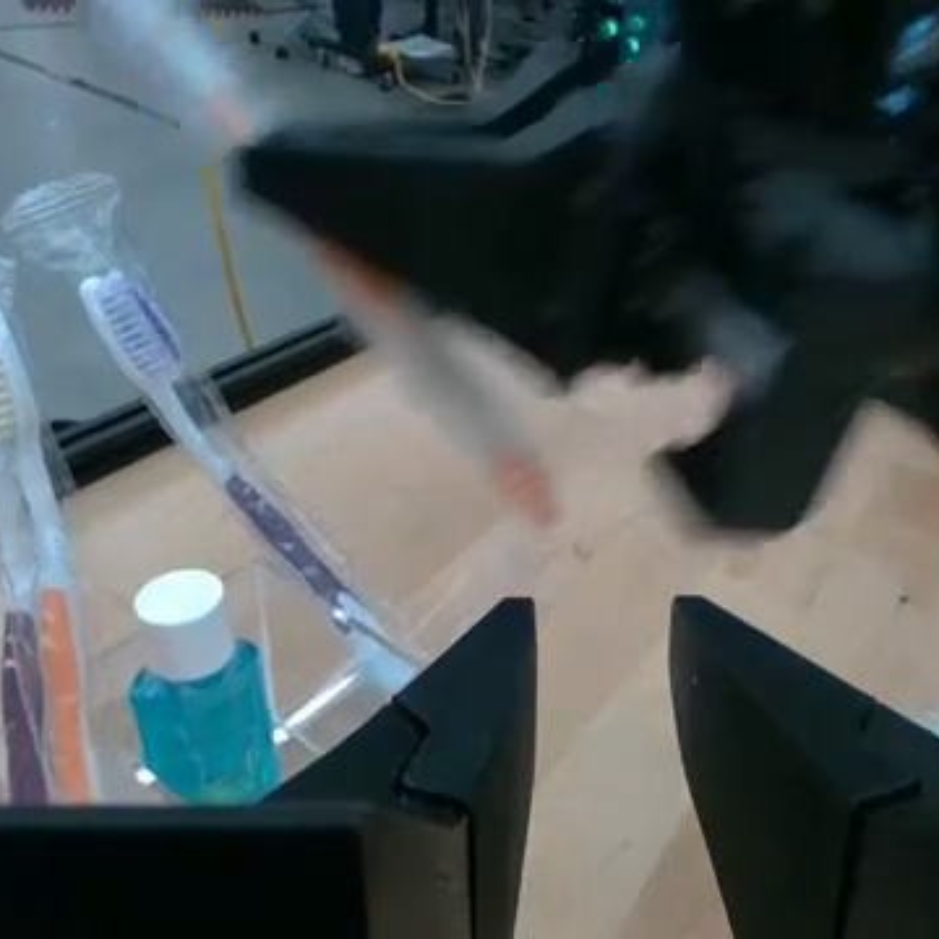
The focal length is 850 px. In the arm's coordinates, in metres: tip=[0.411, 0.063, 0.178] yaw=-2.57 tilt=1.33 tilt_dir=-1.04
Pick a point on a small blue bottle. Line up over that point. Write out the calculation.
Small blue bottle: pixel (196, 705)
Where the gripper would land: below the picture
Offset right in the picture ≈ -0.082 m
Offset up in the picture ≈ 0.073 m
Picture right, in the arm's axes = (cos(yaw), sin(yaw)) = (cos(-2.57), sin(-2.57)) = (-0.841, -0.541)
Picture up, in the arm's axes = (-sin(yaw), cos(yaw)) = (0.541, -0.841)
Move = offset right × picture right + offset up × picture up = -0.082 × (-0.841, -0.541) + 0.073 × (0.541, -0.841) = (0.108, -0.017) m
Goal = tip + move = (0.411, 0.063) + (0.108, -0.017) = (0.519, 0.046) m
Distance to move = √(0.108² + (-0.017)²) = 0.109 m
Already lined up (within 0.02 m)? 0.109 ≥ 0.02, so no
